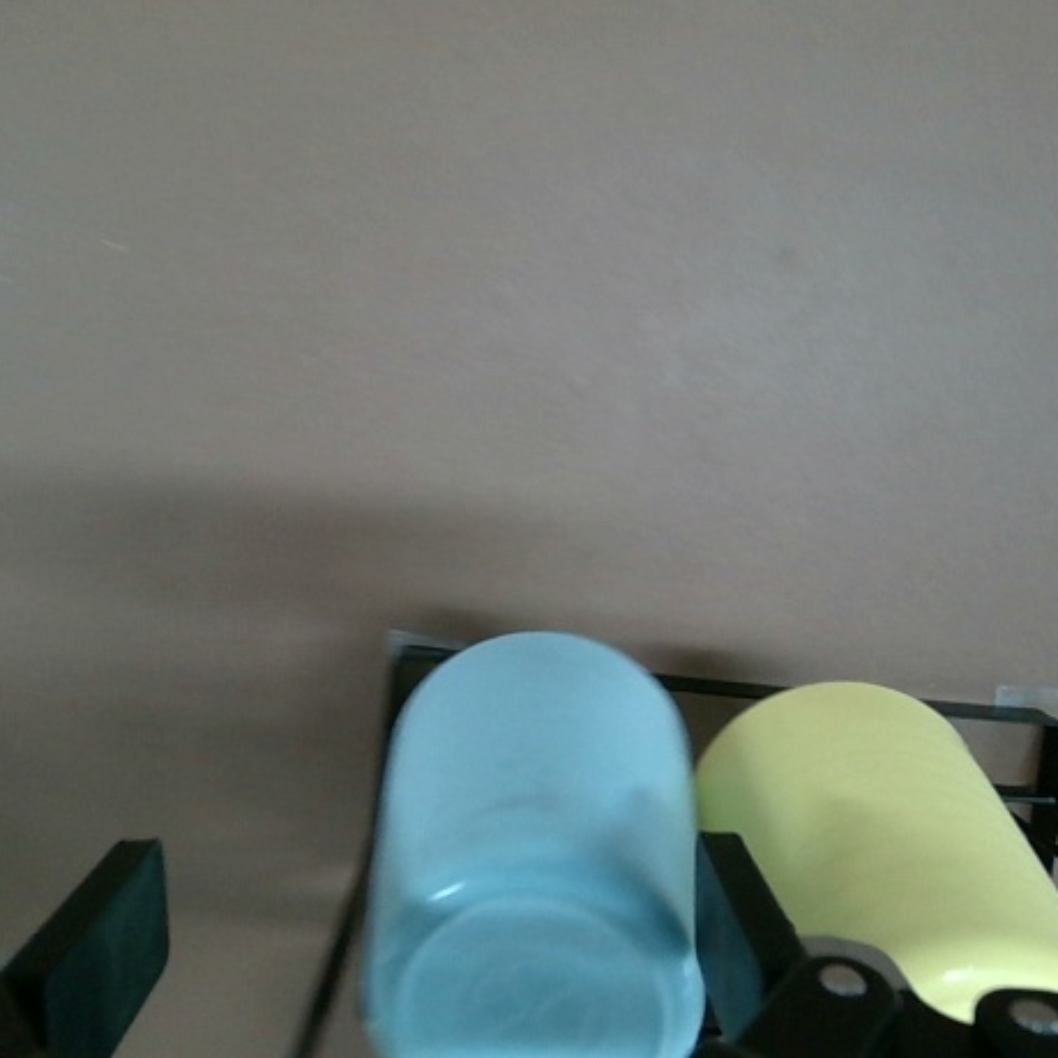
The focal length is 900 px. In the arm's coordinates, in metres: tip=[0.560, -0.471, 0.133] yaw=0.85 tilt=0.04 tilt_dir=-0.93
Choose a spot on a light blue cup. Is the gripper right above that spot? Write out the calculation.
Light blue cup: at (533, 872)
Going straight down, the gripper lands at: (435, 852)
Offset right in the image ≈ 0.018 m
Offset up in the image ≈ 0.002 m
Image right, in the arm's axes = (cos(yaw), sin(yaw)) = (cos(0.85), sin(0.85)) = (0.660, 0.751)
Image up, in the arm's axes = (-sin(yaw), cos(yaw)) = (-0.751, 0.660)
Move = offset right * image right + offset up * image up = 0.018 * (0.660, 0.751) + 0.002 * (-0.751, 0.660) = (0.010, 0.015) m
Target = tip + move = (0.560, -0.471) + (0.010, 0.015) = (0.570, -0.456) m
Length of the move = sqrt(0.010^2 + 0.015^2) = 0.018 m
Lined up (within 0.02 m)? 0.018 < 0.02, so yes
